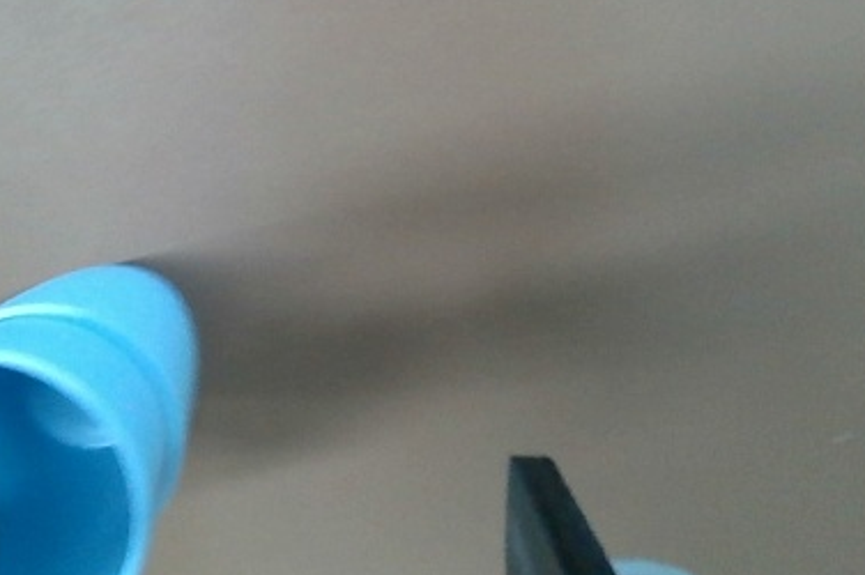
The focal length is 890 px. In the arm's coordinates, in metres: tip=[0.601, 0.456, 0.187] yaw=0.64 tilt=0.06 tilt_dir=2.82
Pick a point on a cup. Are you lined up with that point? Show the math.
Cup: at (72, 380)
Spot straight below the gripper: (302, 273)
Offset right in the image ≈ -0.049 m
Offset up in the image ≈ 0.005 m (as if seen from straight overhead; perspective puts the point's pixel below the landing spot)
Image right, in the arm's axes = (cos(yaw), sin(yaw)) = (cos(0.64), sin(0.64)) = (0.802, 0.597)
Image up, in the arm's axes = (-sin(yaw), cos(yaw)) = (-0.597, 0.802)
Move = offset right × image right + offset up × image up = -0.049 × (0.802, 0.597) + 0.005 × (-0.597, 0.802) = (-0.042, -0.025) m
New position = tip + move = (0.601, 0.456) + (-0.042, -0.025) = (0.559, 0.431) m
Distance to move = √((-0.042)² + (-0.025)²) = 0.049 m
Lined up (within 0.02 m)? 0.049 ≥ 0.02, so no
